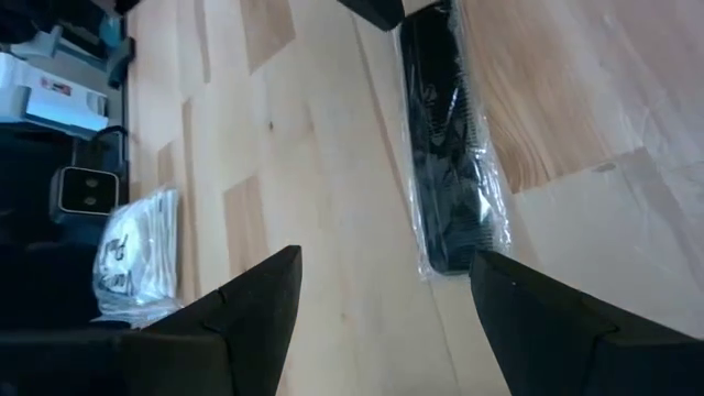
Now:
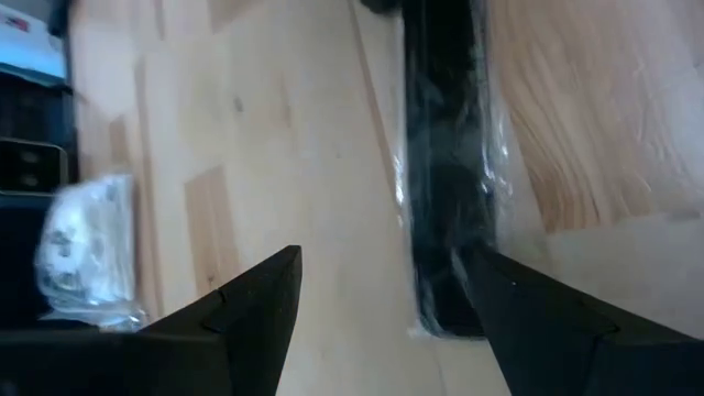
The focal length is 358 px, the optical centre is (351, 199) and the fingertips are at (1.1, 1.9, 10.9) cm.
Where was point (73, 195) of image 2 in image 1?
[127, 210]
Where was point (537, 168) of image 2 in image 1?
[502, 146]
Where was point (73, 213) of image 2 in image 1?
[127, 224]
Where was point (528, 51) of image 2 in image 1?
[490, 64]
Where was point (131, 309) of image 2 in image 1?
[173, 305]
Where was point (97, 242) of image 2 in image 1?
[146, 246]
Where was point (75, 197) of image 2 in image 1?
[129, 211]
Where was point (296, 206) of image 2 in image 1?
[317, 202]
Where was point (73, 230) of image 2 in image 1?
[126, 236]
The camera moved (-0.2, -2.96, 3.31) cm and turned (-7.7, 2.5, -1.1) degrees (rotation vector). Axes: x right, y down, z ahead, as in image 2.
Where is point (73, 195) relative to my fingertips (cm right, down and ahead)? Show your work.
In image 1: (127, 210)
Lens distortion: small
With the camera's turn undone = (127, 210) rotated by (7.7, -2.5, 1.1) degrees = (104, 157)
Disparity in y = 157 - 195 = -38 px
Pixels from centre = 157 - 199 = -42 px
Depth = (focal length × move down - pixels from centre × move ahead) / disparity = (358 × (-2.96) - (-42) × 3.31) / (-38) = (-1059.68 - (-139.02)) / (-38) = -920.66 / (-38) = 24.2 cm
Right of the camera ≈ -19.1 cm
Down from the camera ≈ -0.3 cm
Offset = (right, down, depth) - fingertips = (-19.1, -0.3, 24.2) - (1.1, 1.9, 10.9) = (-20.2, -2.2, 13.3) cm
Is that point where the fingertips would close? no
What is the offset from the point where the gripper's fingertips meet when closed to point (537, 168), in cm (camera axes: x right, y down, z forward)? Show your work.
In image 1: (502, 146)
Lens distortion: small
With the camera's turn undone = (502, 146) rotated by (7.7, -2.5, 1.1) degrees = (489, 100)
Disparity in y = 100 - 168 = -68 px
Pixels from centre = 100 - 199 = -99 px
Depth = (focal length × move down - pixels from centre × move ahead) / disparity = (358 × (-2.96) - (-99) × 3.31) / (-68) = (-1059.68 - (-327.69)) / (-68) = -731.99 / (-68) = 10.8 cm
Right of the camera = (x - centre x) × depth / focal length = (537 - 351) × 10.8 / 358 = 5.6 cm
Down from the camera = (y - centre y) × depth / focal length = (168 - 199) × 10.8 / 358 = -0.9 cm
Offset = (right, down, depth) - fingertips = (5.6, -0.9, 10.8) - (1.1, 1.9, 10.9) = (4.5, -2.8, -0.1) cm
Is that point where the fingertips would close? no
